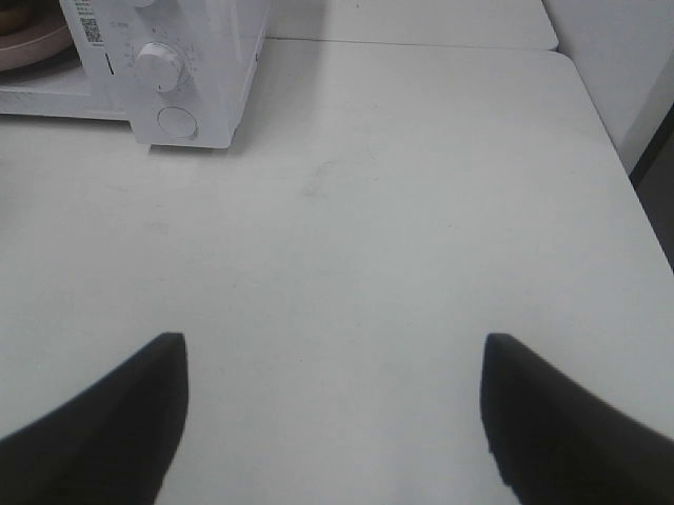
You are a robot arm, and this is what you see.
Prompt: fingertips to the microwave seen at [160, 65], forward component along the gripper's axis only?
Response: 36cm more.

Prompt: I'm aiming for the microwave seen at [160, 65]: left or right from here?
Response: Going by the photo, left.

